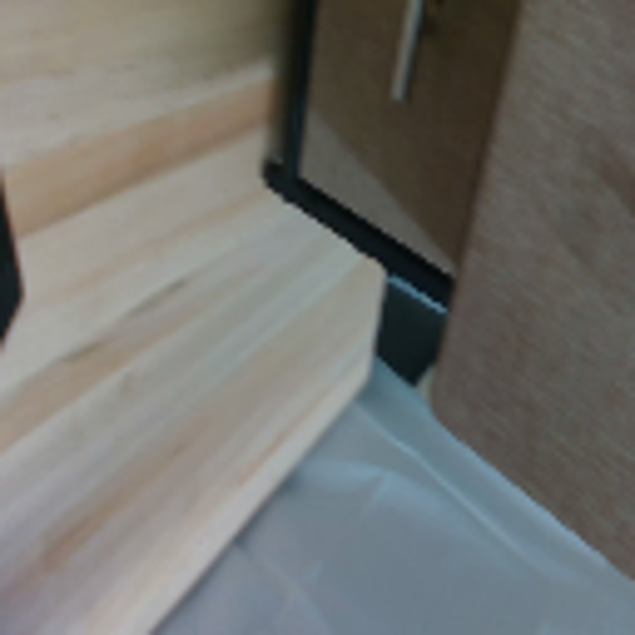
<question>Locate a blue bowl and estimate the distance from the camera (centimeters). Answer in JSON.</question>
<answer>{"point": null, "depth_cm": null}</answer>
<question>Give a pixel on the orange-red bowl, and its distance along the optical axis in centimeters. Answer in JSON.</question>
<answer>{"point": null, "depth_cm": null}</answer>
